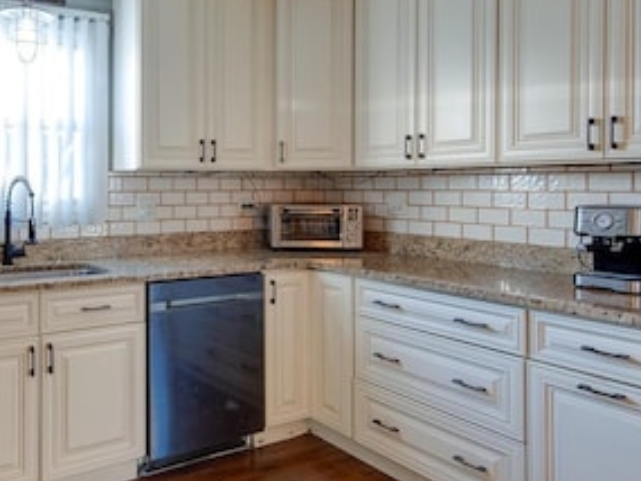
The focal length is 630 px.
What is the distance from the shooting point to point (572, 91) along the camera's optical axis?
8.36 ft

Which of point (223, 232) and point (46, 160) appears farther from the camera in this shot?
point (223, 232)

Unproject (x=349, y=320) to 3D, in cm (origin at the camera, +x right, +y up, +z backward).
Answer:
(10, -36, -307)

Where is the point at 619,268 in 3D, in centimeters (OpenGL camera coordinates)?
(101, -9, -259)

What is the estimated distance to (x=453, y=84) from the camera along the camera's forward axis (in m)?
2.93

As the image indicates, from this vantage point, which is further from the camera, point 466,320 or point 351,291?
point 351,291

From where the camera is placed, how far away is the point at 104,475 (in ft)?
8.50

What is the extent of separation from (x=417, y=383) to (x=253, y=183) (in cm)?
148

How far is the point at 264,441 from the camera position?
10.4ft

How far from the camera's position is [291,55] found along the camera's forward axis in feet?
11.0

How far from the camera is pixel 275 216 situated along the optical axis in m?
3.48

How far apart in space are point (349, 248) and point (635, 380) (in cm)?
161

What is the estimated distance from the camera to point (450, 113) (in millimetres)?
2947

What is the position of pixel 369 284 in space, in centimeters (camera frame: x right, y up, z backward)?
(19, -19, -297)

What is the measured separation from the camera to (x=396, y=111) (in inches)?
125

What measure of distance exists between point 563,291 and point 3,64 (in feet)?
8.16

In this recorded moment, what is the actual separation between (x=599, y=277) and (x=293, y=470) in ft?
4.82

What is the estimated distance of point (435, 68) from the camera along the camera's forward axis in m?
2.99

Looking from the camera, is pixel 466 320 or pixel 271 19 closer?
pixel 466 320

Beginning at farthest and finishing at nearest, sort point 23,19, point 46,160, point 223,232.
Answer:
point 223,232 → point 46,160 → point 23,19

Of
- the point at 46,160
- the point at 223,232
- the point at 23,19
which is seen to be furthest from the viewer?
the point at 223,232

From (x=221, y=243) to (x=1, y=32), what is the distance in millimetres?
1623

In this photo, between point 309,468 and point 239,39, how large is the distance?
83.4 inches
